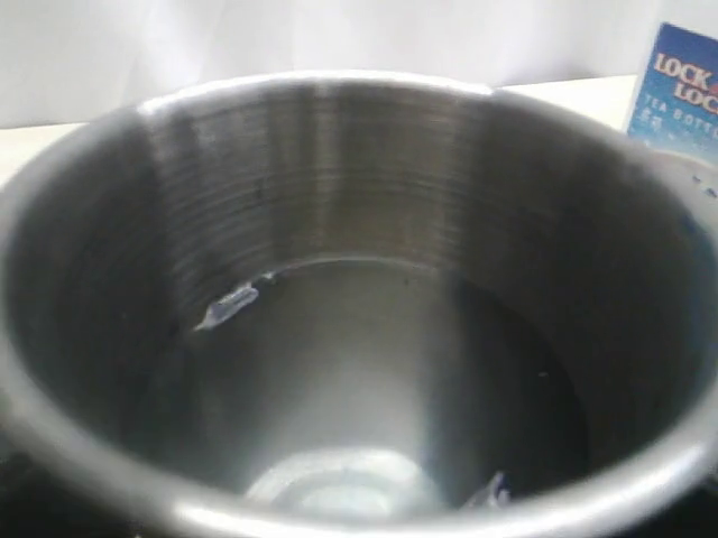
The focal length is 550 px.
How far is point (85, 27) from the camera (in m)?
0.336
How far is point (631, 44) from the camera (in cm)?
45.1
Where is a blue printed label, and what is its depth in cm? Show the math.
Position in the image: (679, 94)
Endpoints: (670, 149), (705, 36)
Apparent span = √((705 − 670)² + (149 − 36)²) = 118 px
Physical span ≈ 3.2 cm
Depth = focal length × physical span ÷ apparent span = 550 × 3.2 ÷ 118 = 14.9 cm
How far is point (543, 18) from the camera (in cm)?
41.9
